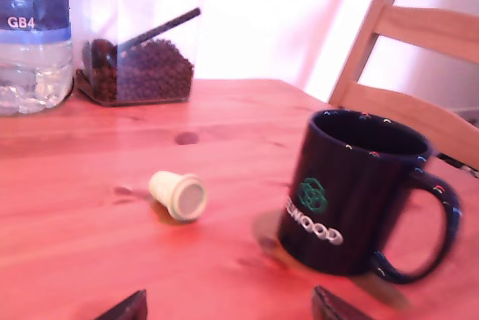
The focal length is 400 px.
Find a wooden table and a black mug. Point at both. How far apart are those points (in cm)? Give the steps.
Wooden table: pixel (34, 254), depth: about 25.7 cm
Black mug: pixel (349, 200), depth: about 25.5 cm
Offset across the image: about 20.5 cm
Depth offset = 25.7 - 25.5 = 0.2 cm
Straight-line distance = sqrt(offset across the image^2 + depth offset^2) = sqrt(20.5^2 + 0.2^2) = 20.5 cm
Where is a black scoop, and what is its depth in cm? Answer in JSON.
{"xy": [142, 34], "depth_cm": 48.9}
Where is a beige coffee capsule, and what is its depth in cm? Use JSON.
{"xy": [179, 195], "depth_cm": 29.4}
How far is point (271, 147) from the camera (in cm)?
46.9
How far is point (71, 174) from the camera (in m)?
0.347
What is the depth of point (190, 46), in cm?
53.6
